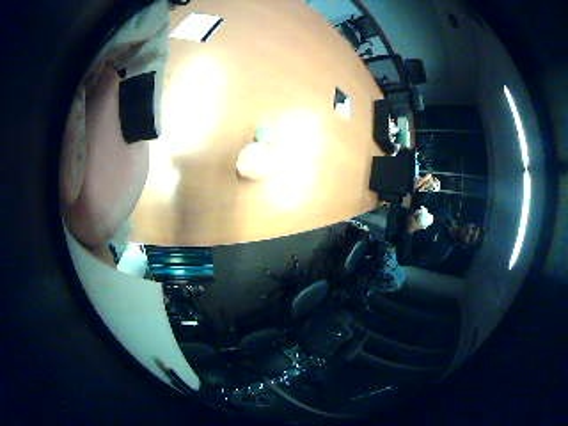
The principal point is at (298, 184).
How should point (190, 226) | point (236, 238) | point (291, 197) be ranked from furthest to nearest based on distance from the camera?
point (291, 197) > point (236, 238) > point (190, 226)

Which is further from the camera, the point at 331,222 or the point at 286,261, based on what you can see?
the point at 286,261

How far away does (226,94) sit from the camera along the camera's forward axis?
0.31m

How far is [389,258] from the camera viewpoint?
58.95 inches

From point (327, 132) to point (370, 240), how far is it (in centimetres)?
219.4

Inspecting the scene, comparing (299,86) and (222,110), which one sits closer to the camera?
(222,110)

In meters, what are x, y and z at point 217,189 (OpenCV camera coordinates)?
(-0.235, 0.020, 0.341)

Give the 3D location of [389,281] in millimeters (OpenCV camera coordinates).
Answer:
(1218, 1345, 1286)

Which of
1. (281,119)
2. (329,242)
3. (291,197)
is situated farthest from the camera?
(329,242)

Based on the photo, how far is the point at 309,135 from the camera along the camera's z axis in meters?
0.54

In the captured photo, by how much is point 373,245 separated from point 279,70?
256.6 cm

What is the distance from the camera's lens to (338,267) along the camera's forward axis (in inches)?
84.87

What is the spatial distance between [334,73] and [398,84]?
267.3cm

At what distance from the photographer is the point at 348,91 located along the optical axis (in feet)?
2.34

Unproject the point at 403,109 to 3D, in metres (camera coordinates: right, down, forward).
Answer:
(1.824, -1.276, 1.737)

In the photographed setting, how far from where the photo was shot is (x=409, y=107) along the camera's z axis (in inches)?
64.19

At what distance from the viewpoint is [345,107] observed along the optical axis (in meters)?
0.69

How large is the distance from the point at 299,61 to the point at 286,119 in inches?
12.06

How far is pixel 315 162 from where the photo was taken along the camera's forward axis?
0.58 m

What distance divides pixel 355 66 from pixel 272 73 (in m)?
0.83

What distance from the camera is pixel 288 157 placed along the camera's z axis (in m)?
0.49

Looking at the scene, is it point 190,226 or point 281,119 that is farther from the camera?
point 281,119

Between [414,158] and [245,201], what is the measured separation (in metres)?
1.57
